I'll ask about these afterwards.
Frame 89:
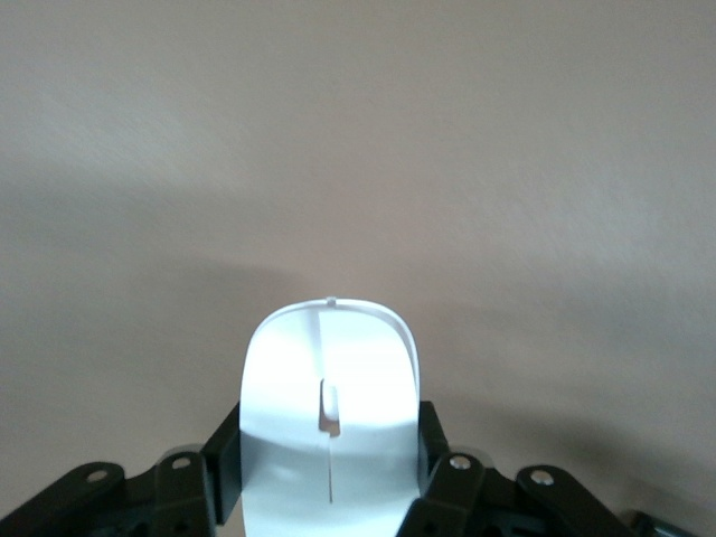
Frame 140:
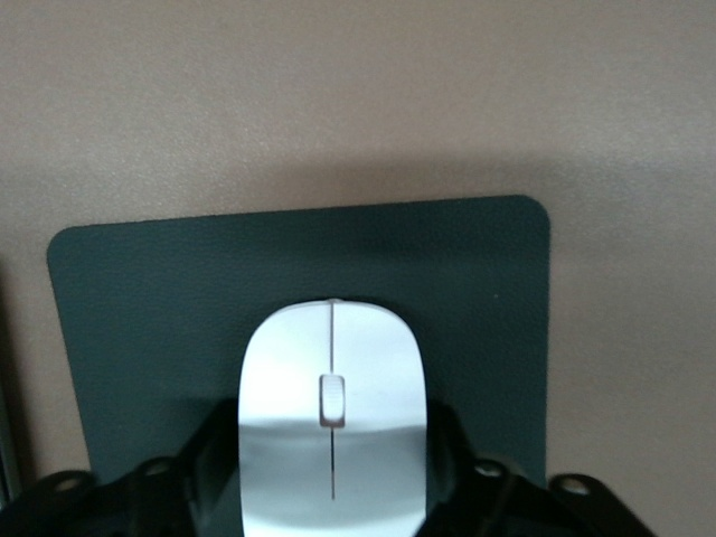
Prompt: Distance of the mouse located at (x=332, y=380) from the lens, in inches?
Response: 5.2 in from the camera.

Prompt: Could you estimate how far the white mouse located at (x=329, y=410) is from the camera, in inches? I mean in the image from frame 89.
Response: Depth: 5.0 in.

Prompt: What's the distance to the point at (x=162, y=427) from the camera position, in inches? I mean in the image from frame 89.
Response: 9.6 in or so.

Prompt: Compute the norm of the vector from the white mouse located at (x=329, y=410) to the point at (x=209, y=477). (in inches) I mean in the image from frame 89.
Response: Straight line: 1.4 in.

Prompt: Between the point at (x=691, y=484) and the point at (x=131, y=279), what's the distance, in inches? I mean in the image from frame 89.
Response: My estimate is 13.4 in.

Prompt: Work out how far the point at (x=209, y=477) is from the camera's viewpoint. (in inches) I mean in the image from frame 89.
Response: About 4.5 in.

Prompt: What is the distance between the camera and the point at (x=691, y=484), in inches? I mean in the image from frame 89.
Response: That's 9.9 in.

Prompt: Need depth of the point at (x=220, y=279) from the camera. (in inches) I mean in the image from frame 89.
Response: About 9.2 in.

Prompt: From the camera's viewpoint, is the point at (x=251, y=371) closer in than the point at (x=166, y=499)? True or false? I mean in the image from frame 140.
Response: false

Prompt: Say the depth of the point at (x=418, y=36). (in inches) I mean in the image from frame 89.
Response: About 8.6 in from the camera.

